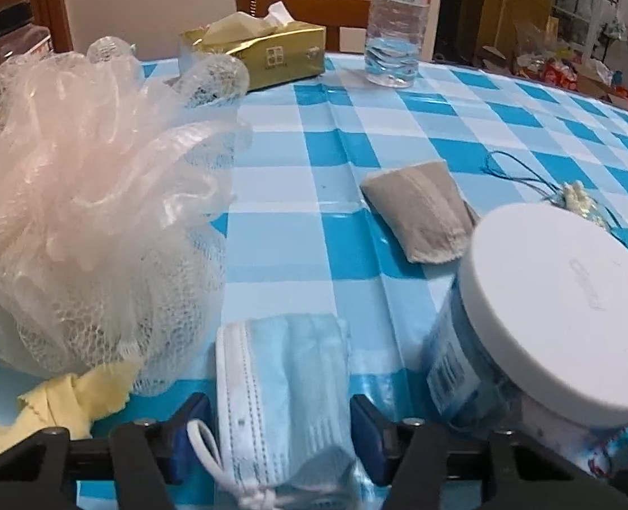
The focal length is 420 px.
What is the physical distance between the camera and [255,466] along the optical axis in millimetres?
104

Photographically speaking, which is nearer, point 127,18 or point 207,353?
point 207,353

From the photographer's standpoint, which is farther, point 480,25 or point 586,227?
point 480,25

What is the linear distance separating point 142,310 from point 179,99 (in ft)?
0.322

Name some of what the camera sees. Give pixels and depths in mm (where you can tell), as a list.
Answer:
- grey pouch (425, 214): 231 mm
- checked tablecloth (312, 195): 269 mm
- folded light-blue face mask (283, 386): 122 mm
- yellow cloth (36, 421)
- pink mesh bath pouf (80, 218)

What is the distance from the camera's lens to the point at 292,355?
13.0 cm

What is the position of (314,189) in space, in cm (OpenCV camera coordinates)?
(0.1, -4.3, 27.4)

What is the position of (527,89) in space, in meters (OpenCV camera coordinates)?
(0.311, -0.246, 0.519)

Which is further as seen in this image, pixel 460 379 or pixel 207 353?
pixel 207 353

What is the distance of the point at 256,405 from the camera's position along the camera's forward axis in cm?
11.7

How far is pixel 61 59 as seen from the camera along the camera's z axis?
5.30 inches

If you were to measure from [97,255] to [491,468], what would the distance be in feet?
0.422

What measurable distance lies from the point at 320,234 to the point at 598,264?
15.0 cm

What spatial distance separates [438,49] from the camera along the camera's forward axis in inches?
129.65

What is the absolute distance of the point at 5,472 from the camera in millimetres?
61

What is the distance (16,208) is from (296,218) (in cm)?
16.1

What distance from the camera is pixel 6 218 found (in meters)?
0.116

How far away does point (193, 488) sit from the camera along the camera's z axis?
12.9 centimetres
